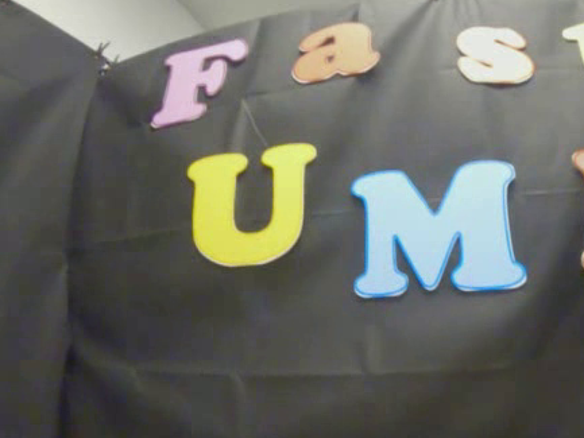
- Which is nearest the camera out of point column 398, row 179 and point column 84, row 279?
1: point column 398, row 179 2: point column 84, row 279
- 1
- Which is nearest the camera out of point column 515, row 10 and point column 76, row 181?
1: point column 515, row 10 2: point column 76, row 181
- 1
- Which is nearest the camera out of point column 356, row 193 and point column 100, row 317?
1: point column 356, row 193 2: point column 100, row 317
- 1
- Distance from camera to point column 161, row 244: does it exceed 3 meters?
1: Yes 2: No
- 2
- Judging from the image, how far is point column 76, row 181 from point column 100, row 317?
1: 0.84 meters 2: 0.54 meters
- 2
